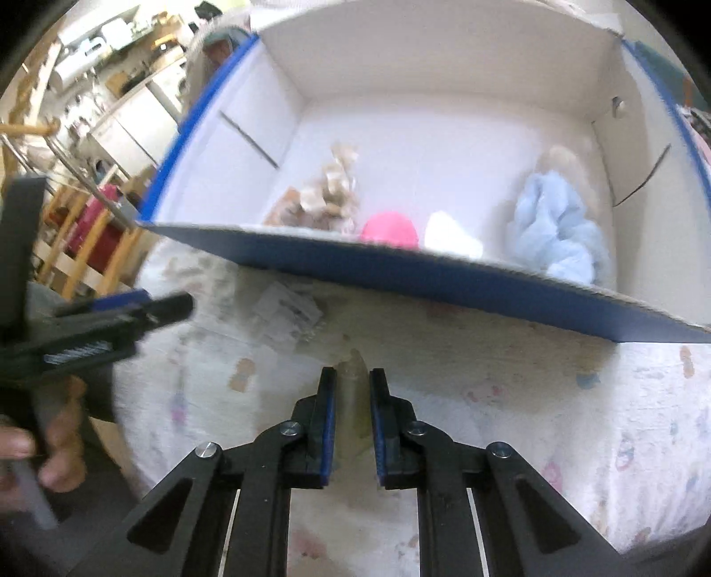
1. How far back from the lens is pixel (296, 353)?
0.186 m
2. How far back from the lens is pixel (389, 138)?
0.213 m
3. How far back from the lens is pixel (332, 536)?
0.126 m
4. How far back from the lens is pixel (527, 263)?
0.153 m
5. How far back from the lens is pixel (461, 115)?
0.193 m
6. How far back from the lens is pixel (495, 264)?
0.062 m
